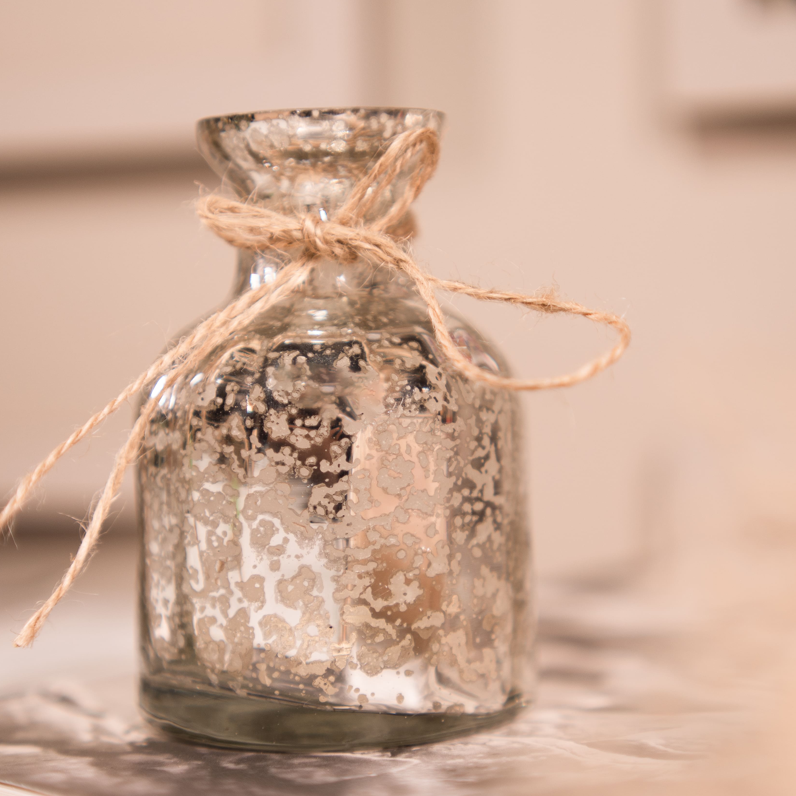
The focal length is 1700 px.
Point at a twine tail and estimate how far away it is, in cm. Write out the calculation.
Pixel: (143, 421)
Edges: (13, 642), (302, 258)
Span in pixels = √((302 - 13)² + (642 - 258)²) = 481 px
True span ≈ 7.7 cm
Depth = focal length · true span / span in pixels = 1700 · 7.7 / 481 = 27.2 cm
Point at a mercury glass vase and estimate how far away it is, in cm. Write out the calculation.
Pixel: (330, 494)
Edges: (316, 113), (343, 748)
Span in pixels = √((343 - 316)² + (748 - 113)²) = 636 px
True span ≈ 10.0 cm
Depth = focal length · true span / span in pixels = 1700 · 10.0 / 636 = 26.7 cm
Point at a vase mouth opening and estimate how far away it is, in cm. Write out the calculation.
Pixel: (306, 152)
Edges: (211, 163), (439, 131)
Span in pixels = √((439 - 211)² + (163 - 131)²) = 230 px
True span ≈ 3.7 cm
Depth = focal length · true span / span in pixels = 1700 · 3.7 / 230 = 27.3 cm
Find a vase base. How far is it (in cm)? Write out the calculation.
Pixel: (302, 721)
Edges: (143, 711), (506, 721)
Span in pixels = √((506 - 143)² + (721 - 711)²) = 363 px
True span ≈ 5.7 cm
Depth = focal length · true span / span in pixels = 1700 · 5.7 / 363 = 26.7 cm
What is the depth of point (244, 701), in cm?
26.6
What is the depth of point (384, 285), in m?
0.29
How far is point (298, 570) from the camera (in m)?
0.26
